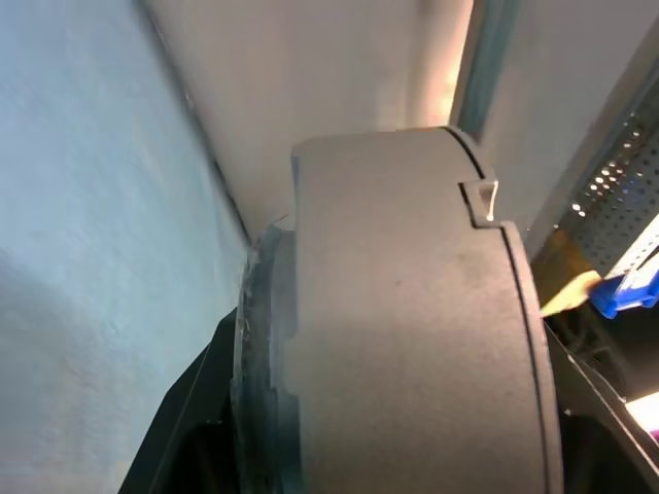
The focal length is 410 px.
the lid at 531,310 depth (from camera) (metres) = 0.063
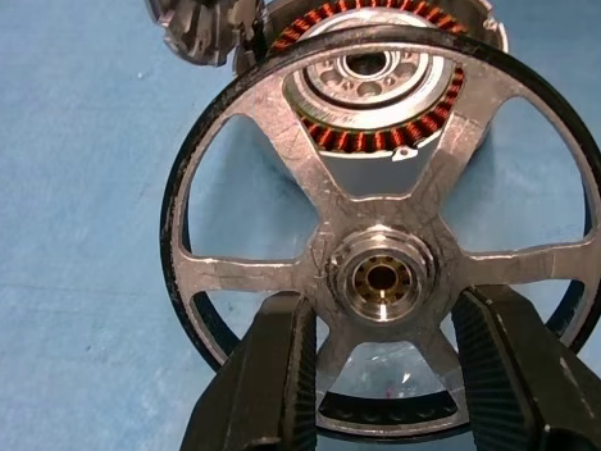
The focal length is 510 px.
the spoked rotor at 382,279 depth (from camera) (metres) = 0.093
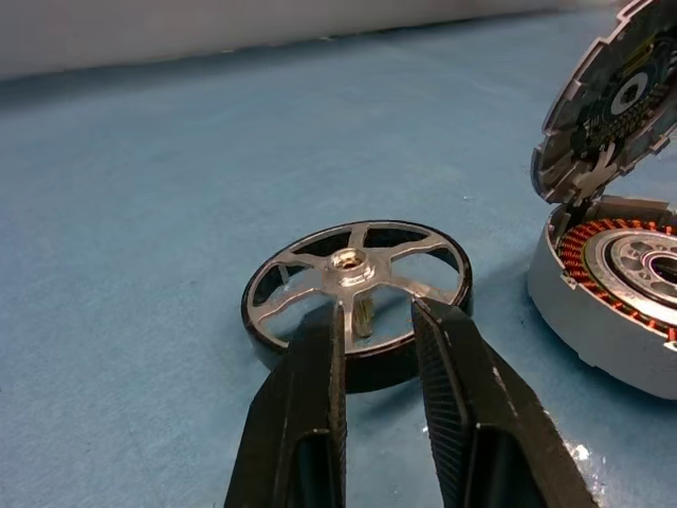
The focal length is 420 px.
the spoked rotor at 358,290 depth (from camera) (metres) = 0.139
